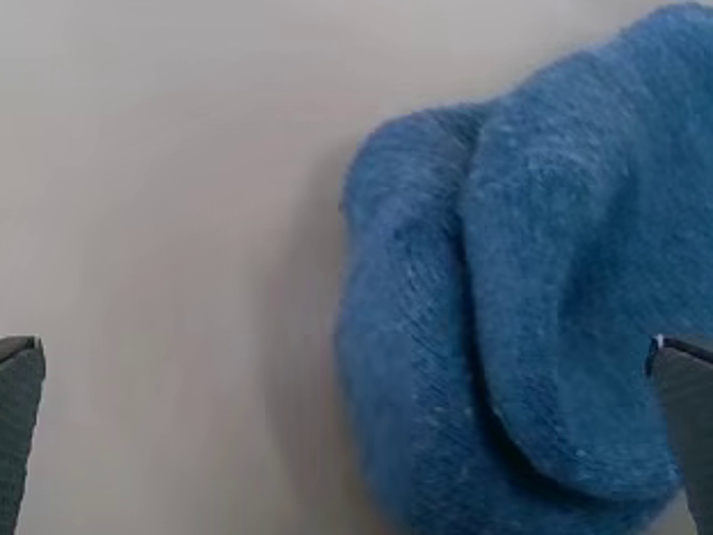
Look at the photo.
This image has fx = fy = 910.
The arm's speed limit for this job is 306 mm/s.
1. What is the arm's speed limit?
306 mm/s
2. I need to know if the surface at 149,437 is closer than 20 centimeters to the camera. (Y/N)
Y
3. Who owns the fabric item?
The photo can't show who owns it.
4. Of the surface at 469,330 and the point at 606,300, which lies nearer to the camera?
The surface at 469,330
5. If I'm looking through this camera, how far away is the surface at 410,526? Give it in cm.
11.9 centimeters
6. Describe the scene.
A crumpled, folded blue cloth item lies on a plain, pale surface, filling much of the right side. Dark gripper fingertips show at the left and right edges. The image is slightly blurry.
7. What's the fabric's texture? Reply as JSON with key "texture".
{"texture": "soft and fuzzy"}
